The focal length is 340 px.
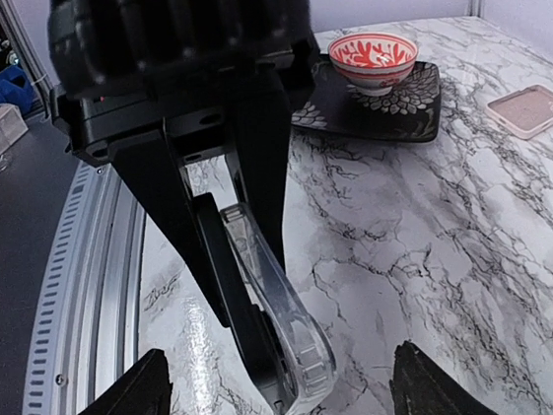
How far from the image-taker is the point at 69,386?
0.226 meters

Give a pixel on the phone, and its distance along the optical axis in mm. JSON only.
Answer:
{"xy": [231, 293], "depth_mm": 99}

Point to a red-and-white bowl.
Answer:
(374, 60)

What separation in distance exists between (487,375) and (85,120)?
0.885ft

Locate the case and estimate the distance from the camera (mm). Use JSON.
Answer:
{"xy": [290, 329], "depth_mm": 92}

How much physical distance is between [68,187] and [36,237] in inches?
3.38

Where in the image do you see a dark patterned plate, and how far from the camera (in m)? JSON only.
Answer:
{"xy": [409, 110], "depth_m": 0.374}

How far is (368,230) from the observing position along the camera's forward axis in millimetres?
287

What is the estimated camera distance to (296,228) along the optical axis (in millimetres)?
302

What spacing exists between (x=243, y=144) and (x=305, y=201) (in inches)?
8.51

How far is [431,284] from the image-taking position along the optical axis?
0.793 feet

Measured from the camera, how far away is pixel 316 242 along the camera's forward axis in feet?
0.946

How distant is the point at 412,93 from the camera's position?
1.313 ft

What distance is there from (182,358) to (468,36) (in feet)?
2.310

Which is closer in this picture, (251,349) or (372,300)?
(251,349)

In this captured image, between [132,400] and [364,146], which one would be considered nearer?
[132,400]

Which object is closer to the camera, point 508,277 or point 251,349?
point 251,349

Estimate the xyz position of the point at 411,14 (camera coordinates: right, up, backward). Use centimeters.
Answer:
(31.0, 44.0, -65.0)

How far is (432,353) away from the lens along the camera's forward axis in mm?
207

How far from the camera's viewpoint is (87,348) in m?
0.251

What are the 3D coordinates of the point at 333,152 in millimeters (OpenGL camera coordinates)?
(62, 60, -362)
